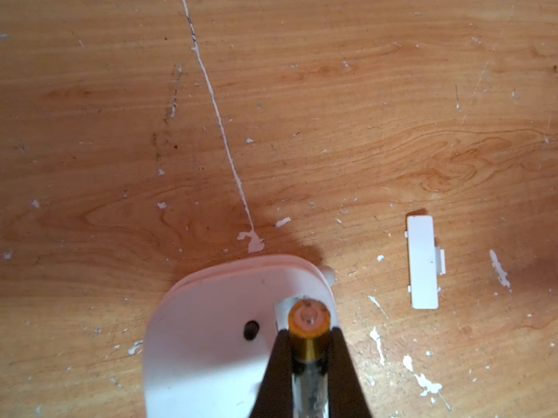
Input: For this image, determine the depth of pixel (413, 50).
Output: 16.9 centimetres.
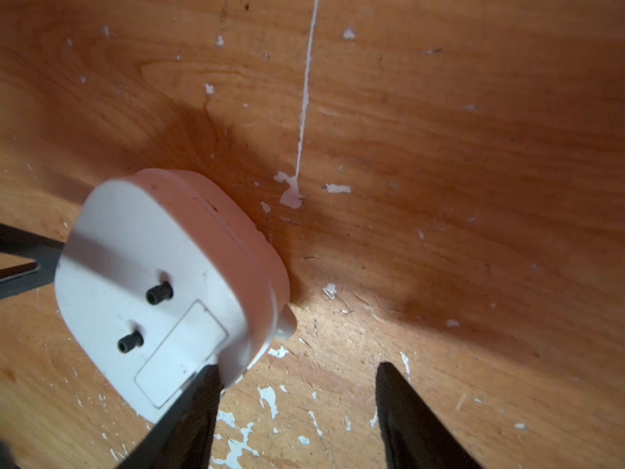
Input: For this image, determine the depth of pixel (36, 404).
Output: 22.4 centimetres.
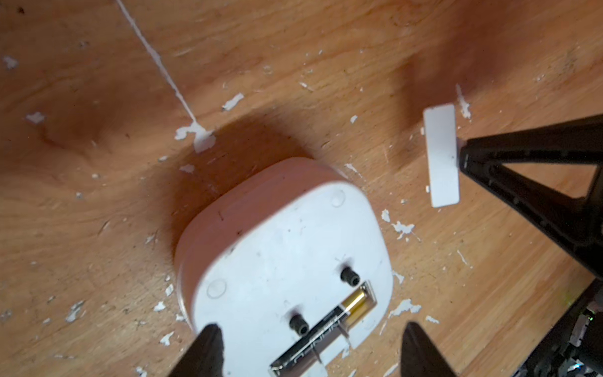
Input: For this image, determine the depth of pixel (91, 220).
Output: 13.7 centimetres.
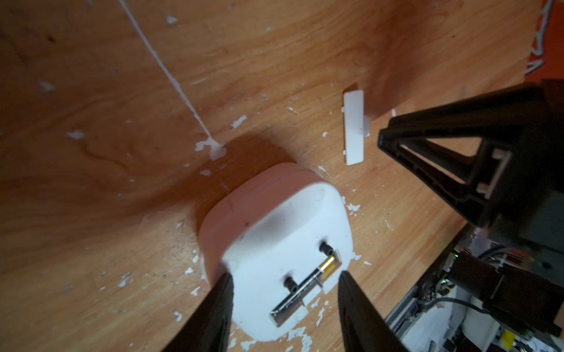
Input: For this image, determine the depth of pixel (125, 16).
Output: 8.1 centimetres.
